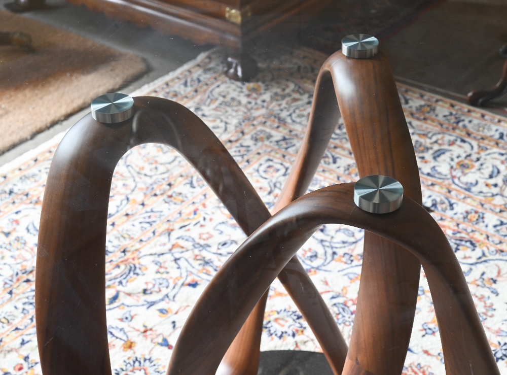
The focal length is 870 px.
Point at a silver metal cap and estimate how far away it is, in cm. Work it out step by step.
Pixel: (378, 194)
Endpoints: (354, 192), (402, 196)
Apparent span = √((402 − 354)² + (196 − 192)²) = 48 px
Physical span ≈ 6.0 cm
Depth = focal length × physical span ÷ apparent span = 870 × 6.0 ÷ 48 = 108.8 cm
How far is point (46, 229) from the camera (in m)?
1.259
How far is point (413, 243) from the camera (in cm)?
104.9
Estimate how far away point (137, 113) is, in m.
1.302
